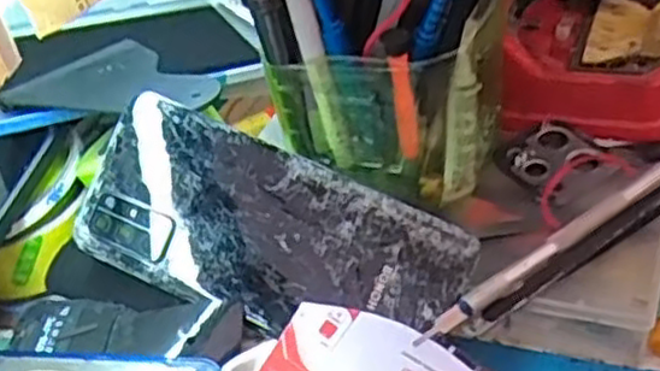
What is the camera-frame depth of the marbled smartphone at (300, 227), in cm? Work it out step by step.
Edge pixels: (103, 156), (453, 304)
Real span across the line of sight ≈ 15.1 cm
Span in the image = √((453 - 103)² + (304 - 156)²) = 380 px
Focal length ≈ 840 px
Distance = focal length · real span / span in the image = 840 · 15.1 / 380 = 33.4 cm
